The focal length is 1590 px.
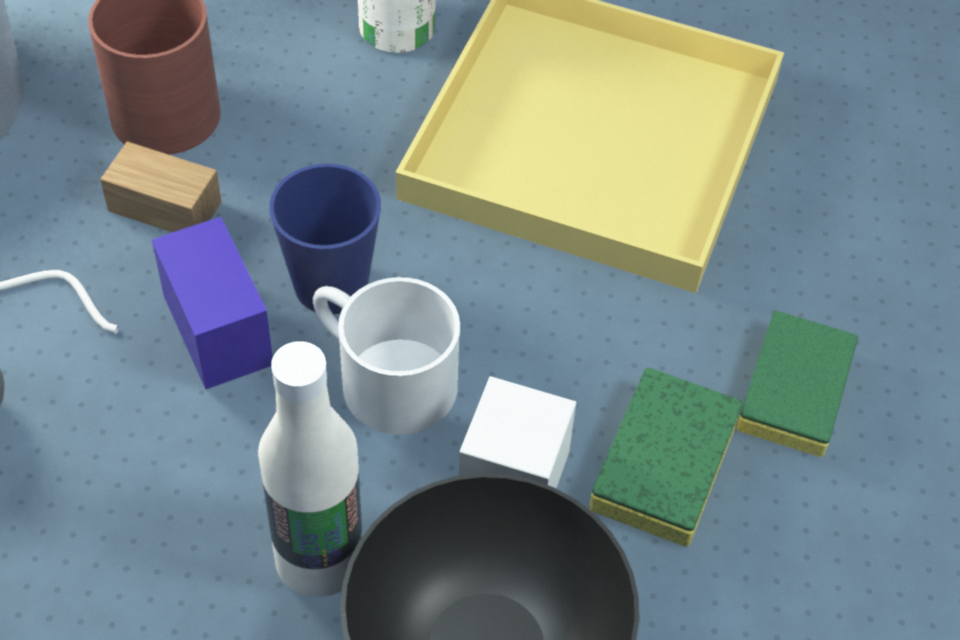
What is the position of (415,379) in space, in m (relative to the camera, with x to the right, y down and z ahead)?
(-0.044, 0.041, 1.088)

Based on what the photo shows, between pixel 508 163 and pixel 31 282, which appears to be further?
pixel 508 163

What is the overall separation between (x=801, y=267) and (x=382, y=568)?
0.428 meters

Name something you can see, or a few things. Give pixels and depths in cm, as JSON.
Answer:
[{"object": "bottle", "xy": [309, 477], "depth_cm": 94.6}, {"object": "cup", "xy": [326, 219], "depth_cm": 120.3}]

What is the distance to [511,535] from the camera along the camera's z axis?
1066 millimetres

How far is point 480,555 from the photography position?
3.508 ft

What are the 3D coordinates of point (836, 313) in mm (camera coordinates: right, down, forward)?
(273, -5, 1218)

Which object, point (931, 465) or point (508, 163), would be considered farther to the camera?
point (508, 163)

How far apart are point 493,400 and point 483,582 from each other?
122mm

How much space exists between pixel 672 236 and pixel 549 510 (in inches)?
11.79

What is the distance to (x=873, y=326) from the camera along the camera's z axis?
3.976 feet

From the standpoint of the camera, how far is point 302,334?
46.90 inches

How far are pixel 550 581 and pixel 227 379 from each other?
0.284 meters

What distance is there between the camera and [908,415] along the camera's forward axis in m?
1.165

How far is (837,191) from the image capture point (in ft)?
4.238

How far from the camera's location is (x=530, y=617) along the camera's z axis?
1.056 meters

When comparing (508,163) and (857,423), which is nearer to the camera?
(857,423)

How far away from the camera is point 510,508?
105.8 cm
